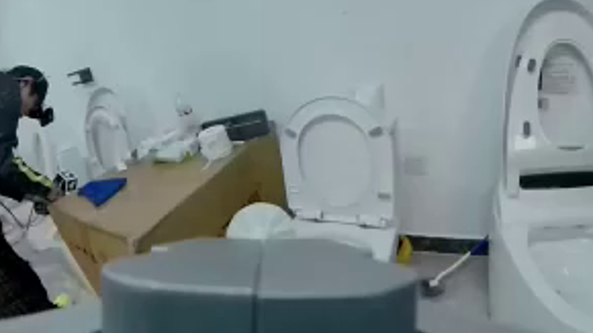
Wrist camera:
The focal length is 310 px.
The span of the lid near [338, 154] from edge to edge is 0.354 m.
